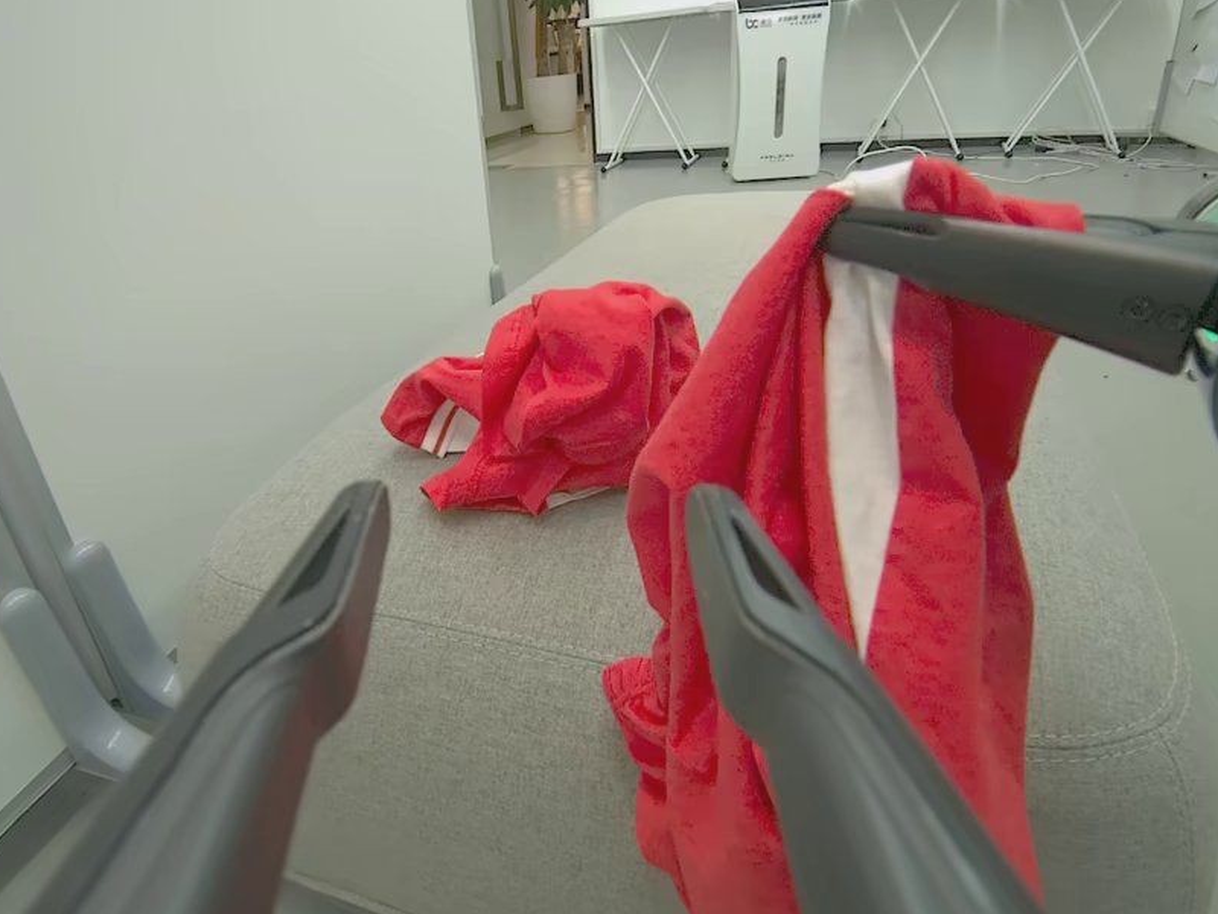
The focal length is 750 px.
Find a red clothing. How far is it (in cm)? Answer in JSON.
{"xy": [551, 404], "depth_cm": 34.9}
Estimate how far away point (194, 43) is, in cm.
67.1
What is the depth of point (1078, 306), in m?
0.144
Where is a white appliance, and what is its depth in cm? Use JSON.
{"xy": [781, 15], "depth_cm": 260.3}
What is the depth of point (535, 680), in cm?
33.9
